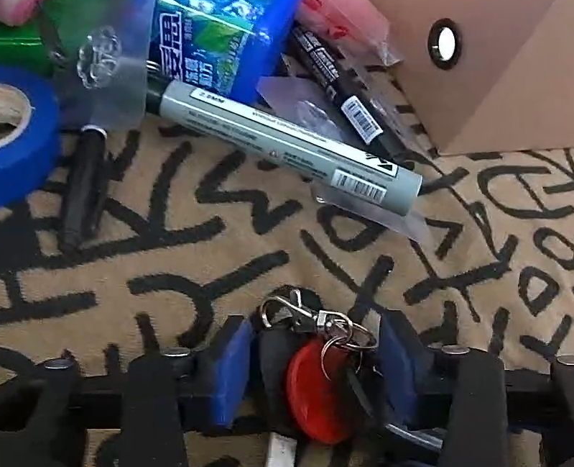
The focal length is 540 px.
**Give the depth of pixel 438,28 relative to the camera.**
25.1cm.

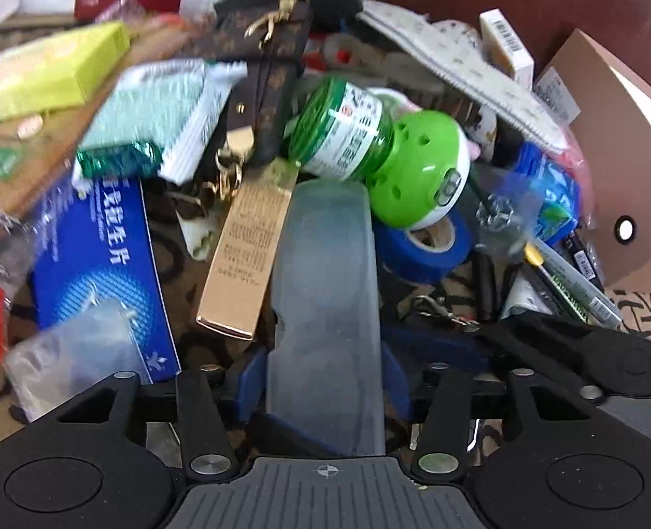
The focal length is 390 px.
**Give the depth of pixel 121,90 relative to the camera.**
15.0cm.

